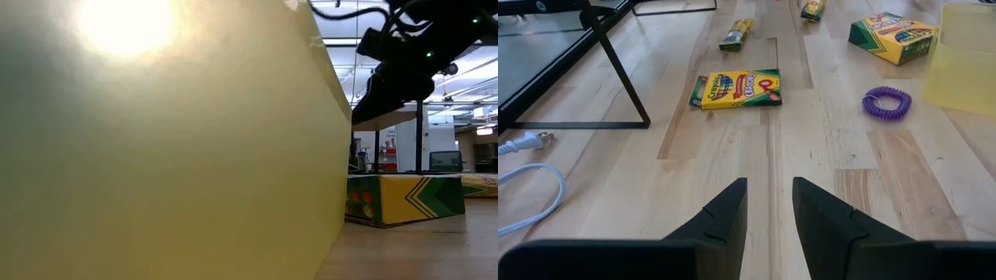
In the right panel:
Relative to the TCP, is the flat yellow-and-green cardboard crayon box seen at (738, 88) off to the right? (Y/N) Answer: N
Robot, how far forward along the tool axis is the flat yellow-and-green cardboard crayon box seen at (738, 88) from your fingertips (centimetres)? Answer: 23.0
